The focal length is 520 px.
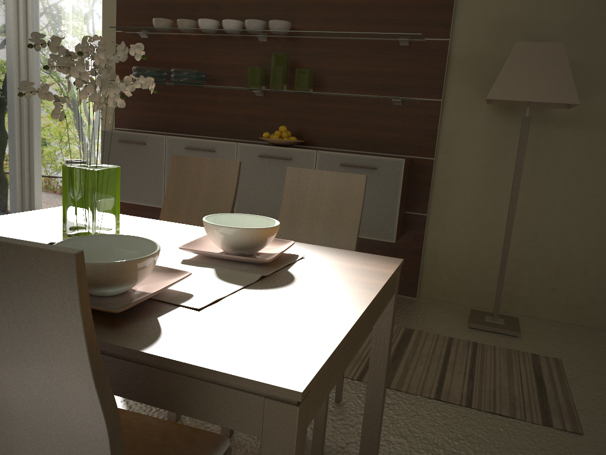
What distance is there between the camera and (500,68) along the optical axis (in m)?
3.54

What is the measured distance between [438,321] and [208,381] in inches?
111

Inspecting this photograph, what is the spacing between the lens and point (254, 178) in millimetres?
3851

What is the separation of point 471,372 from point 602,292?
4.61 ft

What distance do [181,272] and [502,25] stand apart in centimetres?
311

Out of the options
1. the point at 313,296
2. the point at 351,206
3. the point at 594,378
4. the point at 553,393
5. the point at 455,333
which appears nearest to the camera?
the point at 313,296

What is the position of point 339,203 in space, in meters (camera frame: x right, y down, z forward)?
(0.15, -0.10, 2.22)

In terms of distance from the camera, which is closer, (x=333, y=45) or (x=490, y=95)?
(x=490, y=95)

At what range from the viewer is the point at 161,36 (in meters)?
4.32

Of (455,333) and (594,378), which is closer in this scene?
(594,378)

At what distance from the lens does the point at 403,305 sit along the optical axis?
375 centimetres

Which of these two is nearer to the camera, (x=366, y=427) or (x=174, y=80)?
(x=366, y=427)

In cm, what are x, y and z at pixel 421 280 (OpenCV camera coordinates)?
(89, 40, 394)

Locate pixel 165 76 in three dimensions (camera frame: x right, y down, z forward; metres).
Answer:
(-1.09, -1.20, 4.17)

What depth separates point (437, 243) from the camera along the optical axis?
152 inches

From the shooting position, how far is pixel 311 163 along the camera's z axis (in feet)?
12.1

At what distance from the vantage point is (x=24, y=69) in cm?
497

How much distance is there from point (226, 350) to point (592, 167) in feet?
10.8

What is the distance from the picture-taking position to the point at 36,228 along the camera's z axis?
1730 millimetres

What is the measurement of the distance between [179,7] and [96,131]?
143 cm

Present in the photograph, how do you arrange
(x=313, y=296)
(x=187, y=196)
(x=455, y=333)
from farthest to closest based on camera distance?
(x=455, y=333) > (x=187, y=196) > (x=313, y=296)

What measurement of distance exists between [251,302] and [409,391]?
5.10ft

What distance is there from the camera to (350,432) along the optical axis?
2124mm
